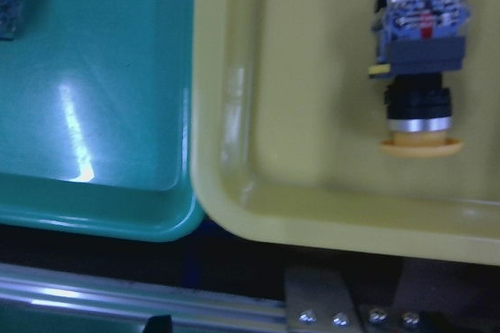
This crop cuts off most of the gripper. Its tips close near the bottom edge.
How far are the fingers' ends from the green tray located at (85, 97)? (Unit: millimetres) Number only. Answer: 157
